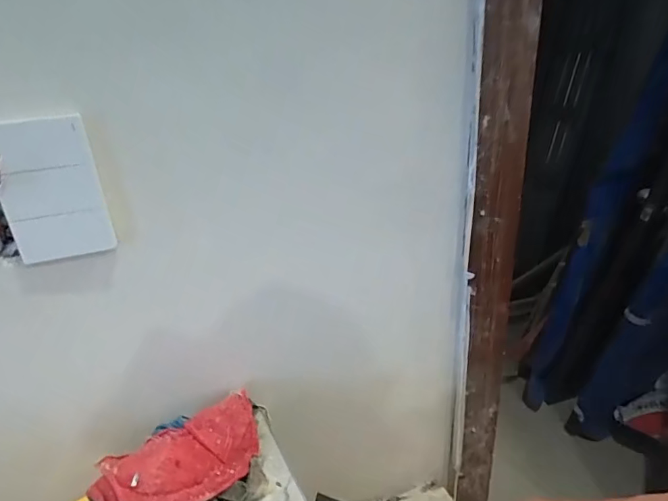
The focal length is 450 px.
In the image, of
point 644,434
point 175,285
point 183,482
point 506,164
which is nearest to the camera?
point 183,482

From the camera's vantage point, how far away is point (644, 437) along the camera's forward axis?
6.085 feet

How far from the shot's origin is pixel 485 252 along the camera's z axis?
22.66 inches

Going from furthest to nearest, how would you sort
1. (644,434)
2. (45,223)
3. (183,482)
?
(644,434), (183,482), (45,223)

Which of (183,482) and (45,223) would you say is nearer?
(45,223)

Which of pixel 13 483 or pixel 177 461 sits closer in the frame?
pixel 177 461

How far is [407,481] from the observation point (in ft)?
2.317

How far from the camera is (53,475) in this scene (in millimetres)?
503

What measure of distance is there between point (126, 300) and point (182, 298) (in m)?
0.056

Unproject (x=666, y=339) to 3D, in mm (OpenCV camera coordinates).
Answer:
(1245, 334, 1731)

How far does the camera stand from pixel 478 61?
0.492 meters

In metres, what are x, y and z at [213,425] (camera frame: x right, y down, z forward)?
(-0.128, 0.185, 0.468)

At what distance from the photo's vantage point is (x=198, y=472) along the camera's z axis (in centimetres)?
43.0

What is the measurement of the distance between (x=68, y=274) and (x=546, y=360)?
7.917ft

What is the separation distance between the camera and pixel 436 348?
60.3 centimetres

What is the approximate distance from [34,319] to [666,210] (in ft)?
5.803

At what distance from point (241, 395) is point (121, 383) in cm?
13.4

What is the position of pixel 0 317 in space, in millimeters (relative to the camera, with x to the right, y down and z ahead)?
(-318, 64, 412)

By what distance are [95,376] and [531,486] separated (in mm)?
2084

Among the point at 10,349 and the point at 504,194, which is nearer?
the point at 10,349

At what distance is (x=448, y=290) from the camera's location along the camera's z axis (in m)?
0.579

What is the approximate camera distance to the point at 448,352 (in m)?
0.607

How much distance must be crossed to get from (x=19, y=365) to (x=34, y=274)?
0.108 m
